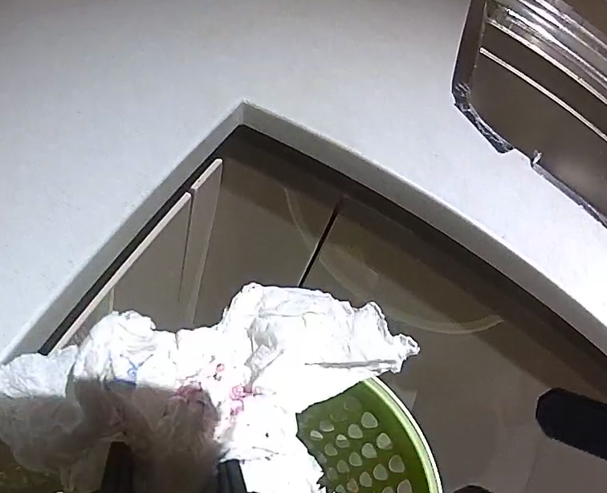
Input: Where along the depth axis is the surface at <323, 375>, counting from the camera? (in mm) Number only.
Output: 129
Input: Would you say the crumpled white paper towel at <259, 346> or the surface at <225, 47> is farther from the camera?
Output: surface at <225, 47>
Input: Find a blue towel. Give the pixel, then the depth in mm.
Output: No blue towel visible.
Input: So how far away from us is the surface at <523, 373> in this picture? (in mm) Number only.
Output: 326
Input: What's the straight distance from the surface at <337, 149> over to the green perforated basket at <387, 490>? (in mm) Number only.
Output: 256
